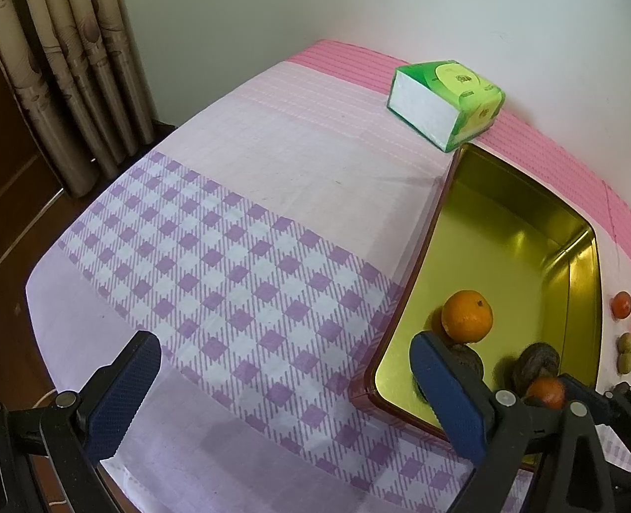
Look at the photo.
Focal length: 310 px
### Tell me the distance from the camera to the point at (x=85, y=191).
Its depth is about 837 millimeters.

### How much depth separates the point at (x=354, y=262) from the tray @ (x=521, y=226)?
The tray @ (x=521, y=226) is farther by 37 millimeters.

### how far away is the tray @ (x=521, y=226) from the point at (x=254, y=209)
265 millimeters

### How far is the point at (x=254, y=209) from me, looking through this camera?
It's roughly 245 millimeters from the lens.

### From the camera, how far is the point at (x=379, y=465)?
Somewhere near 158 millimeters.

### So how far away from us is the point at (x=465, y=192) in this picture?
Roughly 277 millimeters.

